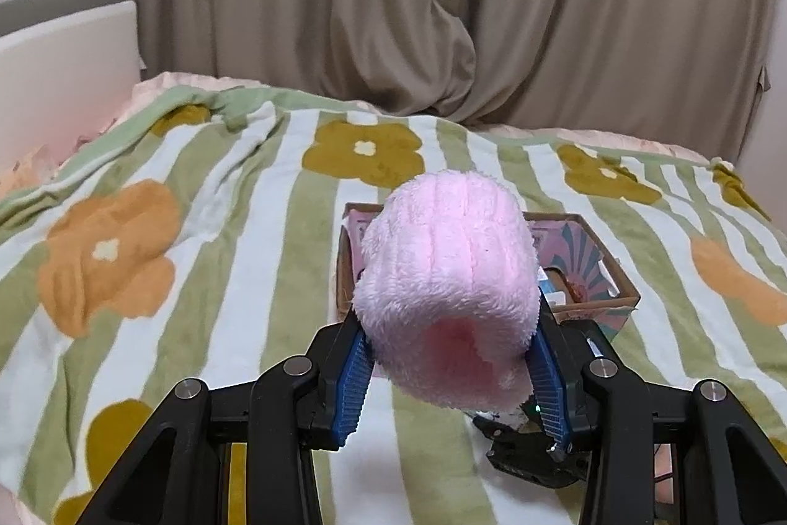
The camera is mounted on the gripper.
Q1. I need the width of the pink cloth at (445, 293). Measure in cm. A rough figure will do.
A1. To fit around the pink cloth at (445, 293), the fingers should spread 5 centimeters.

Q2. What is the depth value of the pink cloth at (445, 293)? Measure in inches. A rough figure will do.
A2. From the viewpoint of this photo, the pink cloth at (445, 293) is 4 inches away.

